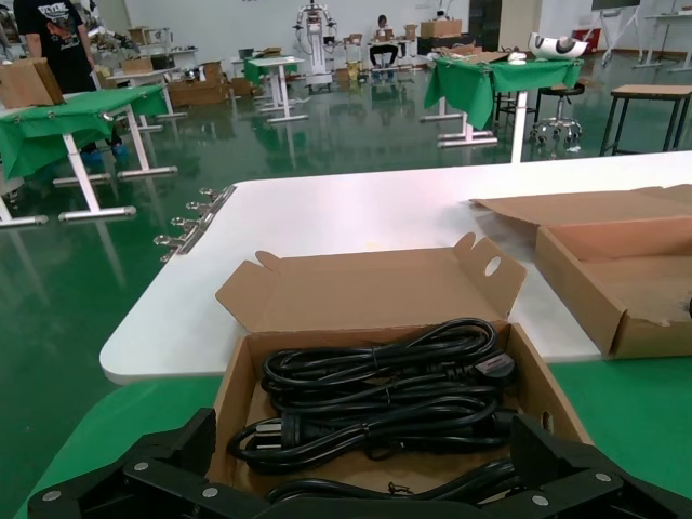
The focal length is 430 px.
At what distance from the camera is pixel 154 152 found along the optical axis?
453.0 cm

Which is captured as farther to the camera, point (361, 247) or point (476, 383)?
point (361, 247)

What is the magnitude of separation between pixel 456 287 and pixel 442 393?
0.163 meters

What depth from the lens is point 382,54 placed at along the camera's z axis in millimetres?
6249

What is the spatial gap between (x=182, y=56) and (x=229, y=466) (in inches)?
292.30

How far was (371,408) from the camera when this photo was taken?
333 mm

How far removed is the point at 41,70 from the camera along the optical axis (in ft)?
9.228

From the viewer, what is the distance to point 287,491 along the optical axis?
277 millimetres

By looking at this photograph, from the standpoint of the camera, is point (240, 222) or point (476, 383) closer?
point (476, 383)

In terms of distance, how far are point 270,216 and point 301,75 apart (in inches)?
249.16

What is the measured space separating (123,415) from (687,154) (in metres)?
1.115

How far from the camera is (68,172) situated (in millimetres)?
4154

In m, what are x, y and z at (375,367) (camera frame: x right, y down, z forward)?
(0.028, 0.094, 0.361)

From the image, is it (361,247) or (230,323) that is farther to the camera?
(361,247)

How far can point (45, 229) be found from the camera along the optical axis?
294.3 cm

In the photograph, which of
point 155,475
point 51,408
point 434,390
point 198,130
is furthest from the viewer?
point 198,130

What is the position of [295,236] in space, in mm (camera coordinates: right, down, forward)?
(-75, -33, 676)

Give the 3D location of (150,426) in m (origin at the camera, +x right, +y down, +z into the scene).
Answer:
(-0.163, 0.144, 0.357)

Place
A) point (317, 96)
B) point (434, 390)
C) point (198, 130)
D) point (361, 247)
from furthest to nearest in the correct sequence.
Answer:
point (317, 96) → point (198, 130) → point (361, 247) → point (434, 390)

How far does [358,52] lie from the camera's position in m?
6.317

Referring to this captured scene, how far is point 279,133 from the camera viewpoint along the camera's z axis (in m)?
4.810

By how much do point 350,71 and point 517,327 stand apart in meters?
6.572

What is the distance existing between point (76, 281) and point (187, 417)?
2.288 meters
